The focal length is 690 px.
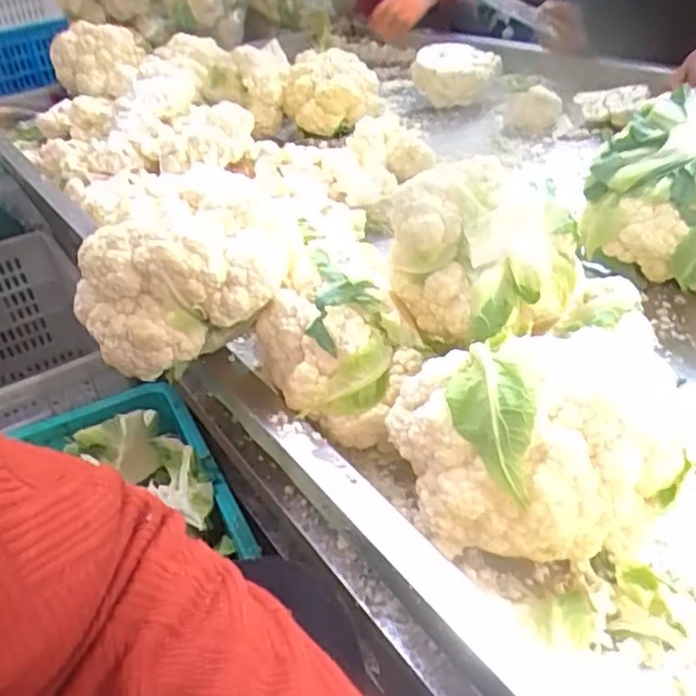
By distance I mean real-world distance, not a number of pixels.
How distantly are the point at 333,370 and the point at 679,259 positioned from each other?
0.415 meters

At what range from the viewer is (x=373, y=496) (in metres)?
0.454

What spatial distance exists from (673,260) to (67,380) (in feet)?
2.615

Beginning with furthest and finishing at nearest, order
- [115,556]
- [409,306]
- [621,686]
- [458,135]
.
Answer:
[458,135], [409,306], [621,686], [115,556]

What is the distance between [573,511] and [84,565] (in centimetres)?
27.0

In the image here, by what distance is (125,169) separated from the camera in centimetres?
101.2

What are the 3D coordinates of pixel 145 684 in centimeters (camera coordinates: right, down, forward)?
(-7.5, 12.5, 25.4)

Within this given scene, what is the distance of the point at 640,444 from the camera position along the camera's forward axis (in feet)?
1.321

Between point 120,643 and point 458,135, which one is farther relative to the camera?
point 458,135

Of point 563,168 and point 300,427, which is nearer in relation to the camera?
point 300,427

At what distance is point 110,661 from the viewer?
0.262m

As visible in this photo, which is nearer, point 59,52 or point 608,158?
point 608,158

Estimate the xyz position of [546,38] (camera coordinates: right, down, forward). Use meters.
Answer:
(0.420, -0.654, 1.446)

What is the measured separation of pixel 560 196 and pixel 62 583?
105.1 cm

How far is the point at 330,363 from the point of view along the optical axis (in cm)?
50.7

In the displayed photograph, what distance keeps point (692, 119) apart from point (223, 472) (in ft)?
1.986

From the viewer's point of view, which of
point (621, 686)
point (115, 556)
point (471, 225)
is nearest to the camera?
point (115, 556)

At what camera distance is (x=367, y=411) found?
1.655ft

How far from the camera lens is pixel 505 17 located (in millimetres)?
1820

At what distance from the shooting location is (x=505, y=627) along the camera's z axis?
0.393 metres

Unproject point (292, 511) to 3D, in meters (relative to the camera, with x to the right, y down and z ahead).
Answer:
(-0.042, 0.125, 0.525)

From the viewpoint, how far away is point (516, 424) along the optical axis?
0.391m

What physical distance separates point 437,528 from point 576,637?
0.103 meters
